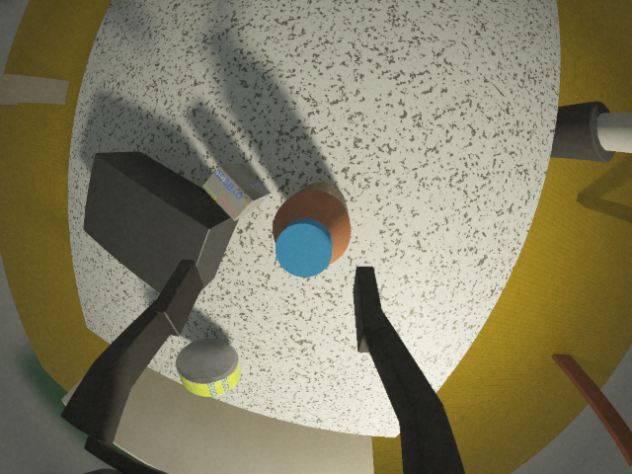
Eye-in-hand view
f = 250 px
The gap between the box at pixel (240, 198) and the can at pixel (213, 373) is 18.6 cm.
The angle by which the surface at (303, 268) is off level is 0°.
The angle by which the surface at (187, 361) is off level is 90°.
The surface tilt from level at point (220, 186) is 0°.
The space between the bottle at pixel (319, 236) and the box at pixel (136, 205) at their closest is 5.6 cm.
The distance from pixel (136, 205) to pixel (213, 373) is 20.5 cm.
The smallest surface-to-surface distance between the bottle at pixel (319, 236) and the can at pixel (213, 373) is 18.4 cm.
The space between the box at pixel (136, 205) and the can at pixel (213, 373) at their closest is 9.7 cm.
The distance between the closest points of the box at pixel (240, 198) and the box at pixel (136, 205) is 1.2 cm.
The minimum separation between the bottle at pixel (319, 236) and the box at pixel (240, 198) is 2.6 cm.
